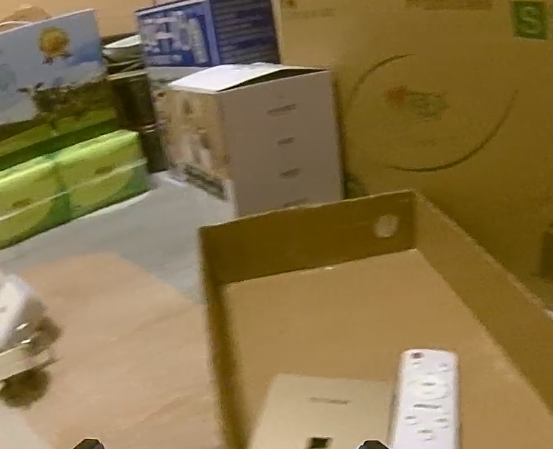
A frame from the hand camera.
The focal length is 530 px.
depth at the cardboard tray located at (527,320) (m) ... 0.33
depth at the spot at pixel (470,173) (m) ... 0.44
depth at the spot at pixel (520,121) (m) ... 0.38
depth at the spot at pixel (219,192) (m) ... 0.54
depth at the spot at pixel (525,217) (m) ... 0.41
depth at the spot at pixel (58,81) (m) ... 0.73
